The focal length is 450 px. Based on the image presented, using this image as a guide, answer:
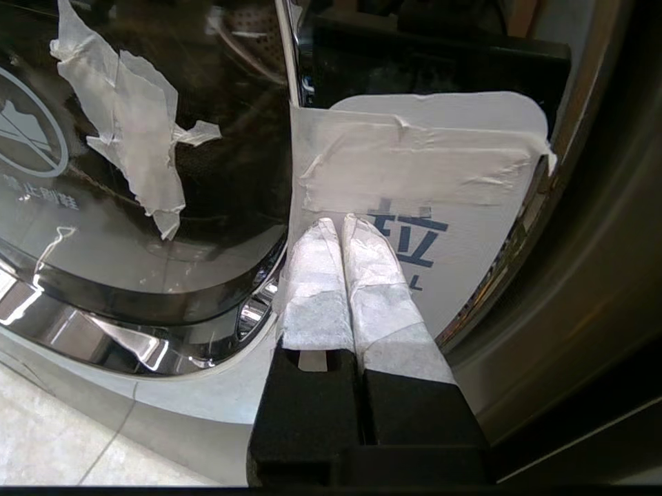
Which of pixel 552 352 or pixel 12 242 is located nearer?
pixel 552 352

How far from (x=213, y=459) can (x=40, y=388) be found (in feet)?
1.079

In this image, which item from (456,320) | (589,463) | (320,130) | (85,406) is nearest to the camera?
(320,130)

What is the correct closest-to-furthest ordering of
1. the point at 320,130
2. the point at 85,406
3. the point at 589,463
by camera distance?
1. the point at 320,130
2. the point at 589,463
3. the point at 85,406

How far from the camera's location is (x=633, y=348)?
0.634 feet

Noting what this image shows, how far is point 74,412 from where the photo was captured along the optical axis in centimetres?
61.7

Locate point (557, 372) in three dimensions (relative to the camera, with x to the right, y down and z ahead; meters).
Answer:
(0.105, 0.058, 0.212)

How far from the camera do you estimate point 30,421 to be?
60.1 cm

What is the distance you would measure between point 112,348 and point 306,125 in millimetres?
243

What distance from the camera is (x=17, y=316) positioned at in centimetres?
30.1

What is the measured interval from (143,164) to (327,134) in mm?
91

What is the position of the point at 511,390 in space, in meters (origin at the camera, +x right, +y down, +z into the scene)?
(0.089, 0.071, 0.226)

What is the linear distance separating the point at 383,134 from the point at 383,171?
0.034 ft

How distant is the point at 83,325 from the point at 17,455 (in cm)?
43.7

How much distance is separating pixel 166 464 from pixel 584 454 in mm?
540

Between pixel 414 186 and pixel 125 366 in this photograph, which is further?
pixel 125 366

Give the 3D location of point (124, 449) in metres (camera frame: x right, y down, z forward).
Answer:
(-0.288, 0.281, 0.597)

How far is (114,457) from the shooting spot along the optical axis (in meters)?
0.589

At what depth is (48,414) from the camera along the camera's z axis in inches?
23.99

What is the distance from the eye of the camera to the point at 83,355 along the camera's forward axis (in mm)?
288

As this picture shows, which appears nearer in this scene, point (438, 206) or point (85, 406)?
point (438, 206)

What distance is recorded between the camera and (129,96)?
159 millimetres

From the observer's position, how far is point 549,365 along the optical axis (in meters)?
0.206
